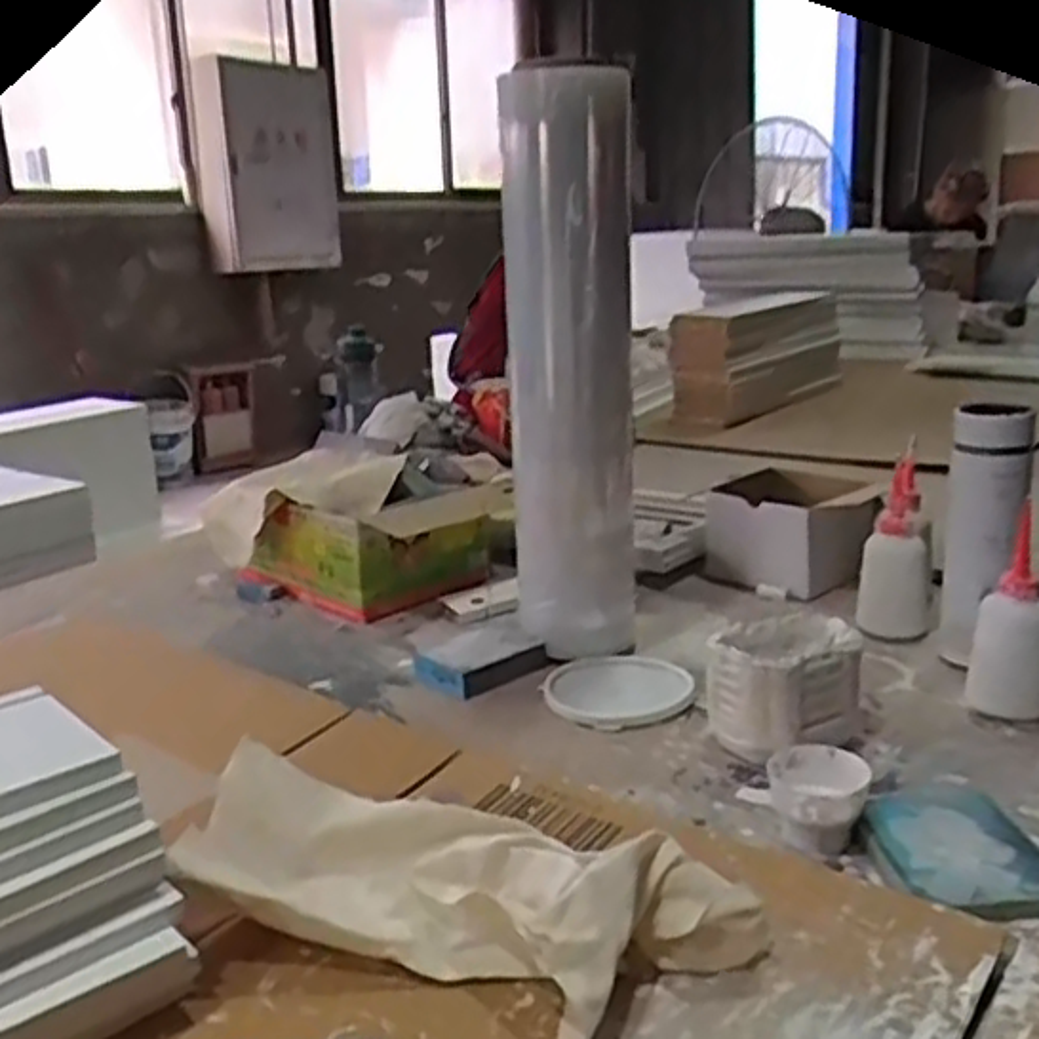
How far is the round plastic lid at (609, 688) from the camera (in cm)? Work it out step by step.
Endpoints: (544, 700), (695, 685)
Real size ≈ 13.2 cm
Size in the image = sqrt((695 - 544)^2 + (700 - 685)^2) = 152 px
Focal length ≈ 1090 px
Depth = focal length * real size / size in the image = 1090 * 13.2 / 152 = 94.7 cm
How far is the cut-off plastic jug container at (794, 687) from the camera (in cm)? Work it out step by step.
Endpoints: (705, 687), (860, 687)
Real size ≈ 11.8 cm
Size in the image = 860 - 705 = 155 px
Depth = focal length * real size / size in the image = 1090 * 11.8 / 155 = 83.0 cm
